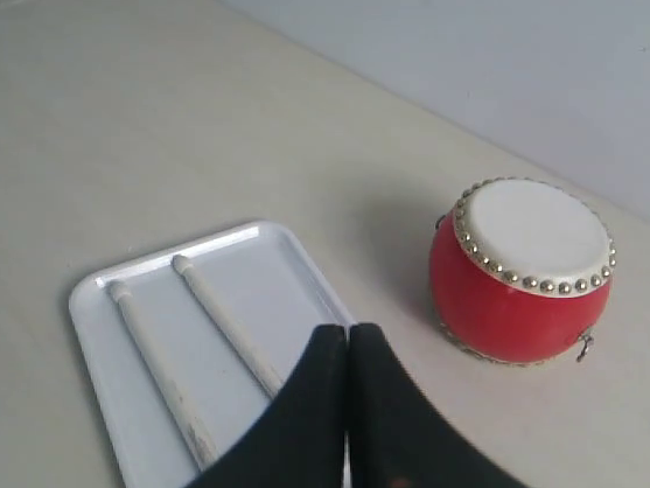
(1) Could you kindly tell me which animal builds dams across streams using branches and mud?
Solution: The beaver
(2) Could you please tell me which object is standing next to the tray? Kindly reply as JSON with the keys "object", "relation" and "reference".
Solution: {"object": "red drum", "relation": "next to", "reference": "tray"}
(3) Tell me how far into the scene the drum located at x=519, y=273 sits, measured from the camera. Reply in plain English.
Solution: Looking through the camera, the drum located at x=519, y=273 is about 15.6 inches away.
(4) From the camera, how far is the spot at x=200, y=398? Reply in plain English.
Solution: From the lens, the spot at x=200, y=398 is about 16.6 inches away.
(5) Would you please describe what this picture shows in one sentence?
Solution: A black gripper is above a pale surface holding a light-coloured tray with two white sticks in it and a red drum with a white top and metal studs.
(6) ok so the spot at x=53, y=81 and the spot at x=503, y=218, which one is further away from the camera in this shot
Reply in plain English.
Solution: In terms of distance to the camera, between the spot at x=53, y=81 and the spot at x=503, y=218 the larger belongs to the spot at x=53, y=81.
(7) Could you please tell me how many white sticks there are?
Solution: Two sticks
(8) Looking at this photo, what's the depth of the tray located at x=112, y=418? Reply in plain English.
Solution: The range from the camera to the tray located at x=112, y=418 is 16.0 inches.
